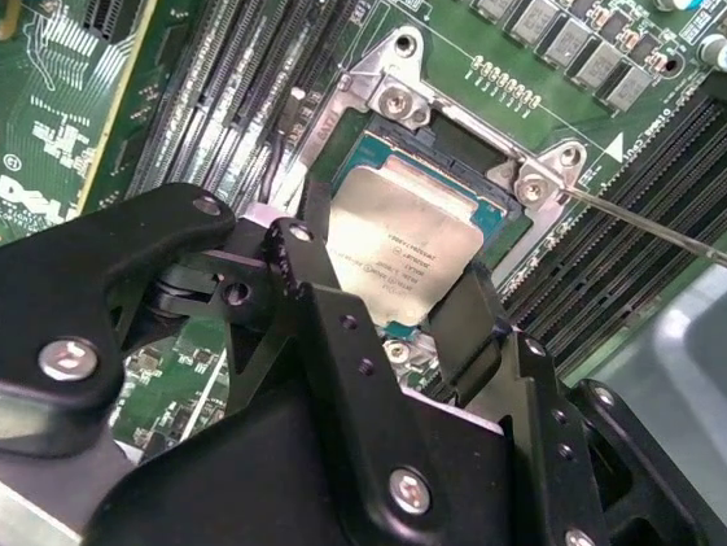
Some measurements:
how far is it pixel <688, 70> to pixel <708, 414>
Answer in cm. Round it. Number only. 9
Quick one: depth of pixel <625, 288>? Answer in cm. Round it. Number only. 17
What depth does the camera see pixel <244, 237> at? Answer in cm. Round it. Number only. 11
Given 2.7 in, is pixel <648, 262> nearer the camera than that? No
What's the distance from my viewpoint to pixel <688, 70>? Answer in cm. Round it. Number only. 13
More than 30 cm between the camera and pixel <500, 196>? No
